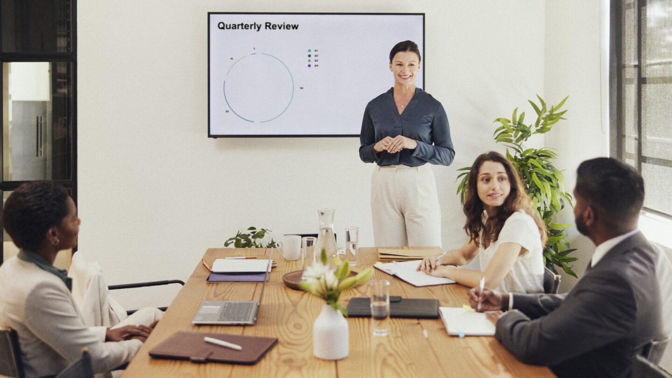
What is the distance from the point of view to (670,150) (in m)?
3.35

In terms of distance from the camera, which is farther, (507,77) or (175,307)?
(507,77)

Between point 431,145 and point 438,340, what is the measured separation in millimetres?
2093

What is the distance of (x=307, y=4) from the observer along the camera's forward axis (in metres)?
4.47

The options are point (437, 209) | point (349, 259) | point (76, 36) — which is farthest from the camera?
point (76, 36)

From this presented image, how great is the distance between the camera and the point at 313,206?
4.61m

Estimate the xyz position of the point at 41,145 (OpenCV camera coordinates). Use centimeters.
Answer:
(-218, -32, 459)

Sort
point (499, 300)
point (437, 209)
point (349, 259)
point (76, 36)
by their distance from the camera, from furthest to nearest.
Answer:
point (76, 36) → point (437, 209) → point (349, 259) → point (499, 300)

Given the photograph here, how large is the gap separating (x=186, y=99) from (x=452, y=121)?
6.44ft

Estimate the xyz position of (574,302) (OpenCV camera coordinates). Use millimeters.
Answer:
(598, 284, 1554)

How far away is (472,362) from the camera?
1.59m

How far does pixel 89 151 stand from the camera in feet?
14.8

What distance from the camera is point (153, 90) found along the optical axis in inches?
177

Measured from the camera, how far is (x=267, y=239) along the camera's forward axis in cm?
457

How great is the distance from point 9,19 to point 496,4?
11.7 feet

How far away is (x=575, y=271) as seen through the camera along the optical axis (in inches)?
171

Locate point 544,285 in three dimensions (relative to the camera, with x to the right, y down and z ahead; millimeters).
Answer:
(813, 376, 2420)

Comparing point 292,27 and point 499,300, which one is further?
point 292,27

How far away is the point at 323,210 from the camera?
7.79 feet

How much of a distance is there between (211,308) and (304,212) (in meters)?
2.60

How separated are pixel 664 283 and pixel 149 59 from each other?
3790mm

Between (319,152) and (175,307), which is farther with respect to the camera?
(319,152)

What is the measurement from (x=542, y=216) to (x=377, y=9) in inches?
73.7
